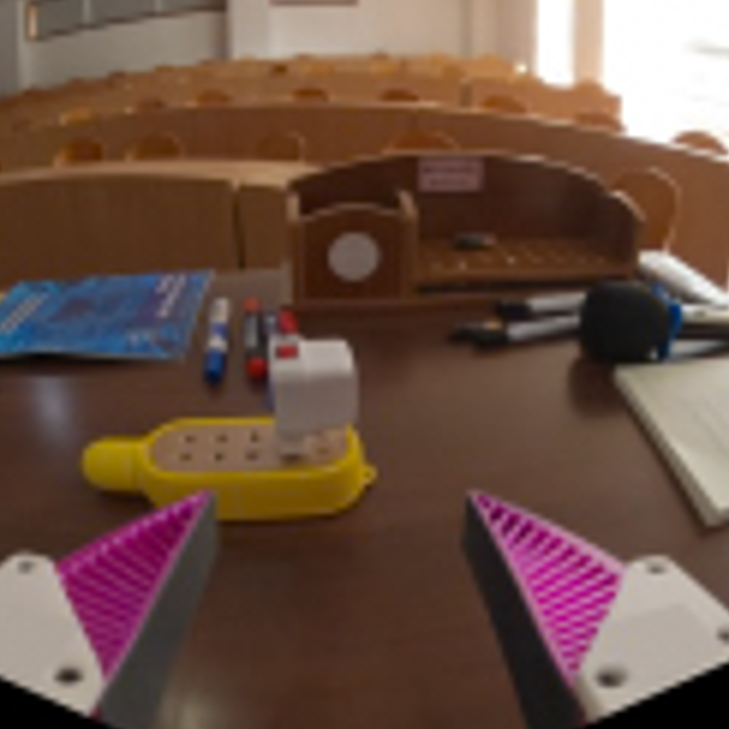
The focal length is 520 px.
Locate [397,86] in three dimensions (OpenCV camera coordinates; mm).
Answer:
(252, -1983, 3381)

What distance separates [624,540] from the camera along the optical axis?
284mm

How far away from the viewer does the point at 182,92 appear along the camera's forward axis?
3801mm

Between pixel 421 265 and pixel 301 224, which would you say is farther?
pixel 421 265

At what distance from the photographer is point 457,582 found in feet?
0.890

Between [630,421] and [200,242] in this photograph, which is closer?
[630,421]

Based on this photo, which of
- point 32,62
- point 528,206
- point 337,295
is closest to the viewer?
point 337,295

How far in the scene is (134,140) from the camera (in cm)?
307.6

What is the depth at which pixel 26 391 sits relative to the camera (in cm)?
40.9

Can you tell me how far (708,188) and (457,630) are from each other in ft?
8.109

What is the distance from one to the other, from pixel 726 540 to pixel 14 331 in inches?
26.34

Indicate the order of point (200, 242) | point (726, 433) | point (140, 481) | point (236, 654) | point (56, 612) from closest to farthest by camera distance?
1. point (56, 612)
2. point (236, 654)
3. point (140, 481)
4. point (726, 433)
5. point (200, 242)

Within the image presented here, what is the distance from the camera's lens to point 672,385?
1.331 ft

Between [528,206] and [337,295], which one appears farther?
[528,206]

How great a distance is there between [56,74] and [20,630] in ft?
26.063

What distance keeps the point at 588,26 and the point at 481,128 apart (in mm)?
3591

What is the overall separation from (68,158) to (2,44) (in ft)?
15.529

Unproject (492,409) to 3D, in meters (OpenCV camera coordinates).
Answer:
(0.101, 0.037, 0.405)

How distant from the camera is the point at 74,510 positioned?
0.989 ft

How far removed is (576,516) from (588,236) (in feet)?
1.455

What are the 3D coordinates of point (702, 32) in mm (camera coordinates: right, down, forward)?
(3407, -3105, 3506)

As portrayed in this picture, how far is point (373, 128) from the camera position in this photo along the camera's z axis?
2733mm

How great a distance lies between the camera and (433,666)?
0.227 m
